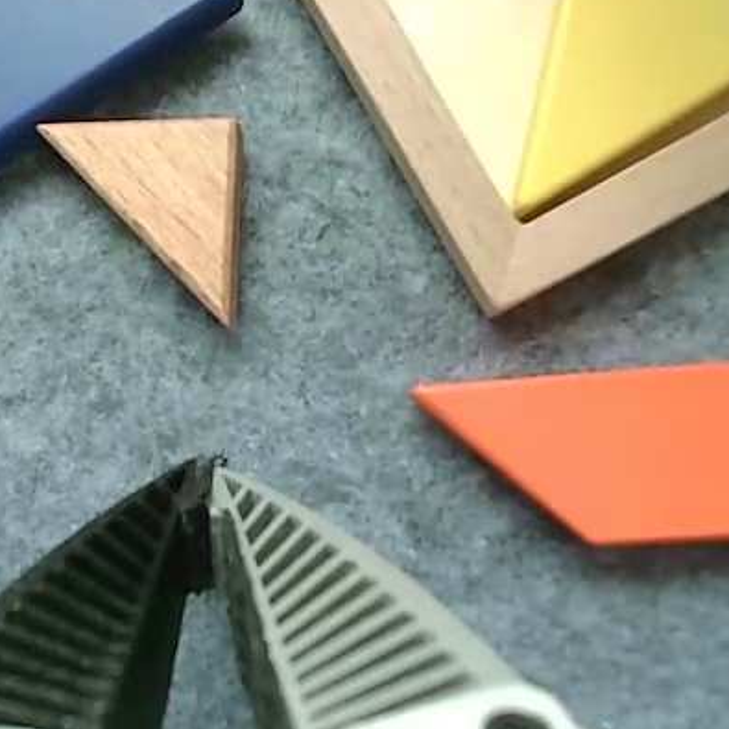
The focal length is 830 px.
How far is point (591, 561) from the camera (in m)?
0.129
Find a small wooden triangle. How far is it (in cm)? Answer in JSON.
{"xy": [165, 174], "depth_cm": 13.4}
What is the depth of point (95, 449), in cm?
14.1
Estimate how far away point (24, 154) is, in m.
0.148
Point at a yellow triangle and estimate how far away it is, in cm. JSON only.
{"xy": [685, 10], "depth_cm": 12.5}
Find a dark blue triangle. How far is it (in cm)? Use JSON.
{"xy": [48, 28], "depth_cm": 13.8}
